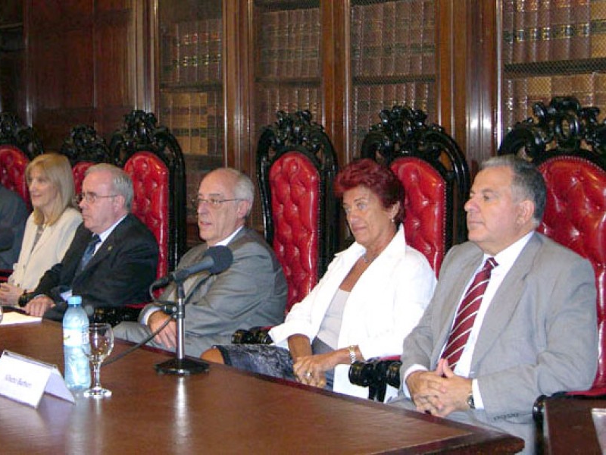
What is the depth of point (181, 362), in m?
2.672
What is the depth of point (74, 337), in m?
2.459
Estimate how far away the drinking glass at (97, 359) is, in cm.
245.1
